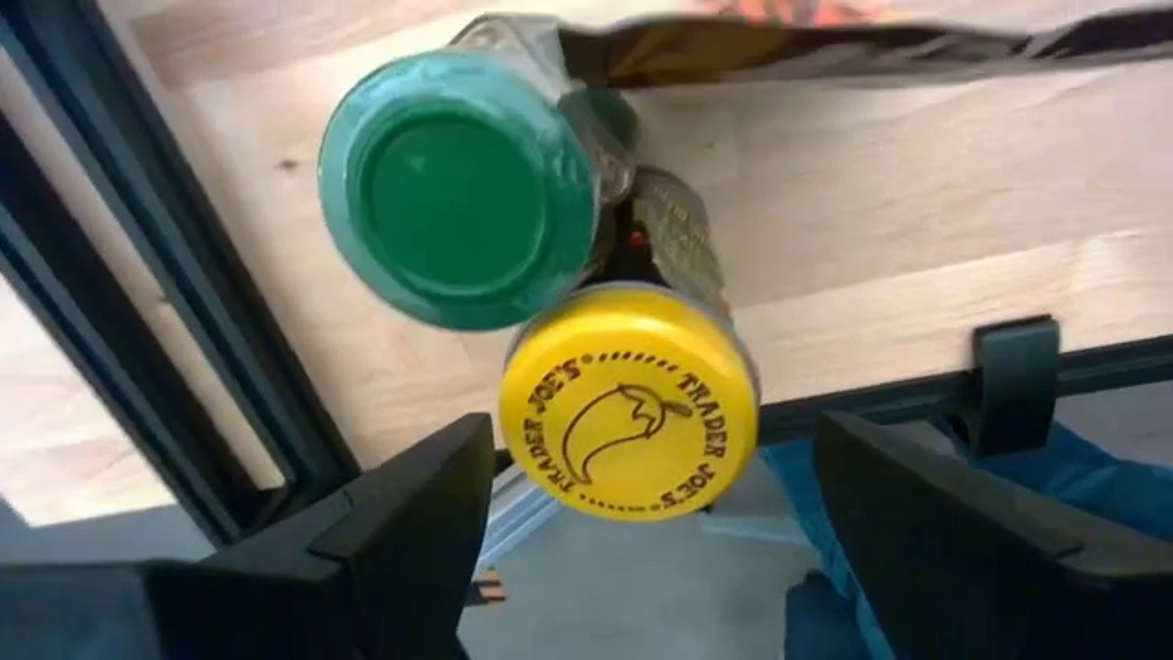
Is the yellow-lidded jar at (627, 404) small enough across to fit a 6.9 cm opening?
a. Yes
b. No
a.
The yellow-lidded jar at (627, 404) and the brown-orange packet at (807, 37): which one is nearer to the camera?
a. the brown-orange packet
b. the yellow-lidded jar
b.
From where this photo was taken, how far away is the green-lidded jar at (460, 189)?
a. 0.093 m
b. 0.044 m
a.
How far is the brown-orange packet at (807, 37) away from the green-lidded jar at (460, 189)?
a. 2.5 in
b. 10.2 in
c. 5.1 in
c.
